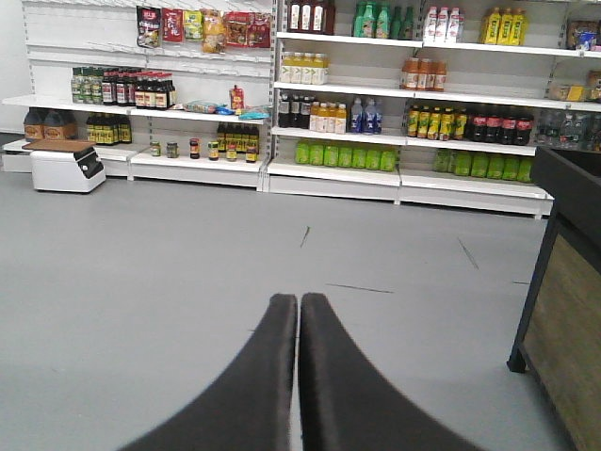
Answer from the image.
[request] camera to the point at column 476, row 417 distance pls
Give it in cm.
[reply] 143.3 cm
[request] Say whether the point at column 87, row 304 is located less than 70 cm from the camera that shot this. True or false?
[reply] false
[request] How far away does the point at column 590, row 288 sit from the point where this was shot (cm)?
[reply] 117.2 cm
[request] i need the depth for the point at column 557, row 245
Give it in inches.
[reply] 54.0 in
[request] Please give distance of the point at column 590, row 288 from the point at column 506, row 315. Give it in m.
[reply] 0.789 m
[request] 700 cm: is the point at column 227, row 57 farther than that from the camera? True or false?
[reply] false
